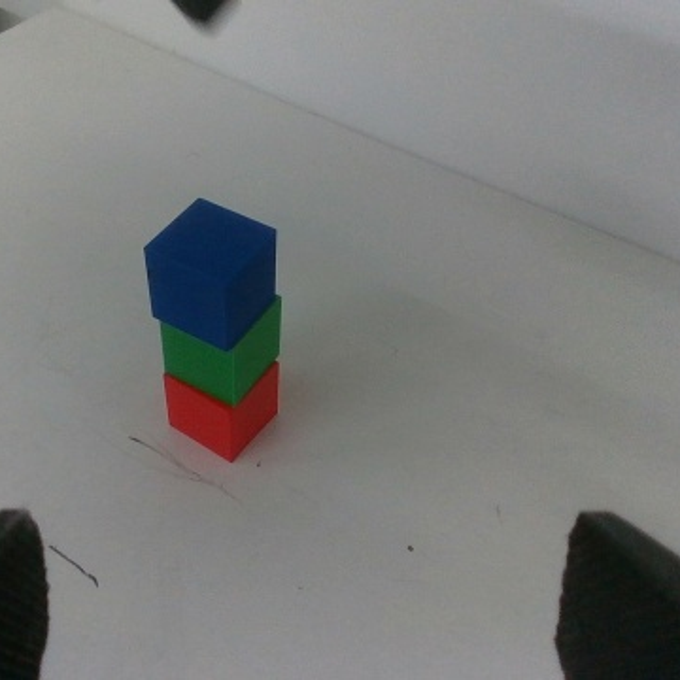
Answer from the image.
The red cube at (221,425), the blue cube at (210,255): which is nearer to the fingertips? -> the blue cube
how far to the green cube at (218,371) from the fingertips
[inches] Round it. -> roughly 14 inches
